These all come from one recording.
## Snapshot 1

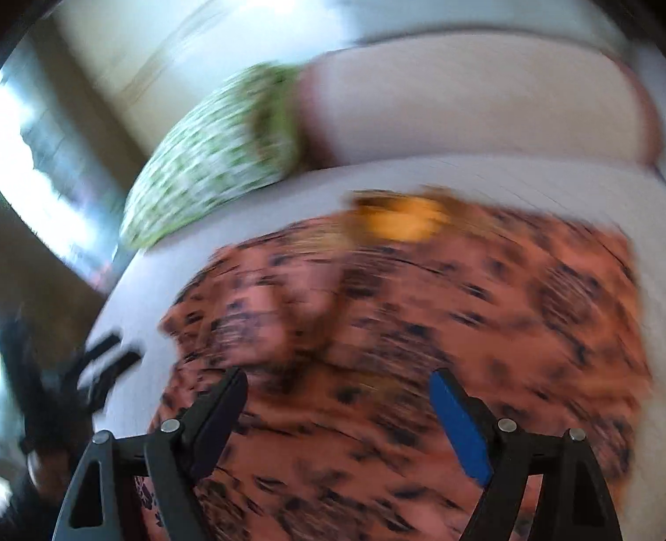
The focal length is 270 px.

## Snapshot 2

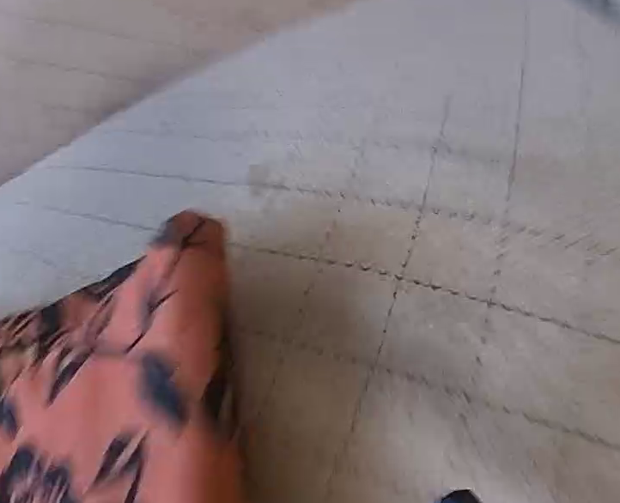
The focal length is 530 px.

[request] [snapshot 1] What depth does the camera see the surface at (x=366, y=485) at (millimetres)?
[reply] 150 mm
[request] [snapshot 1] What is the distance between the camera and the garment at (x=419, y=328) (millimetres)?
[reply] 224 mm
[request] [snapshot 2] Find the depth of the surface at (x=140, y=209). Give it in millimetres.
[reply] 280 mm
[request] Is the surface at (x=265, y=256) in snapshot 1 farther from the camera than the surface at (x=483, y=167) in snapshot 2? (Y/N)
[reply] Y
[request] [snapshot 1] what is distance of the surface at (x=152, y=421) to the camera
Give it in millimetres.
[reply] 230 mm
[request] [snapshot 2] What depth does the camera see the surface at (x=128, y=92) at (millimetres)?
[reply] 365 mm
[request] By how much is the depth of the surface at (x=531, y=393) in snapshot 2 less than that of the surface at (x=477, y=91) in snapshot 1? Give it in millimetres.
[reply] 171 mm
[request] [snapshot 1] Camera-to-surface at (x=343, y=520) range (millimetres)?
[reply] 132 mm
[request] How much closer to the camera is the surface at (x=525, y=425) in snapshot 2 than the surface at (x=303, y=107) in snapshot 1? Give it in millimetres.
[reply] 337 mm
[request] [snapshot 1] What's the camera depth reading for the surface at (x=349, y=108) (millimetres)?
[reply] 447 mm
